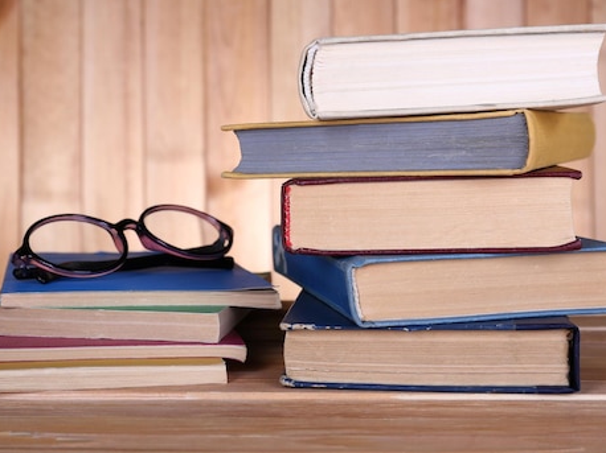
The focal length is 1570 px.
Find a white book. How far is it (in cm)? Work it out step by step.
Pixel: (453, 71)
Edge pixels: (299, 79), (596, 64)
Apparent size = sqrt((596 - 299)^2 + (79 - 64)^2) = 297 px
Actual size ≈ 14.3 cm
Distance = focal length * actual size / apparent size = 1570 * 14.3 / 297 = 75.6 cm
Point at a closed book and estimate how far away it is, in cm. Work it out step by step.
Pixel: (413, 144)
Edge pixels: (241, 152), (593, 136)
Apparent size = sqrt((593 - 241)^2 + (152 - 136)^2) = 352 px
Actual size ≈ 17.1 cm
Distance = focal length * actual size / apparent size = 1570 * 17.1 / 352 = 76.3 cm
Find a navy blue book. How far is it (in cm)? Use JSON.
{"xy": [461, 284], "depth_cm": 76.3}
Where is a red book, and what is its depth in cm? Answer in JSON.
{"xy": [82, 349], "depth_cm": 75.8}
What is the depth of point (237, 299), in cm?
79.4
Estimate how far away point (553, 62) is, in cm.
75.8
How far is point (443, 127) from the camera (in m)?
0.76
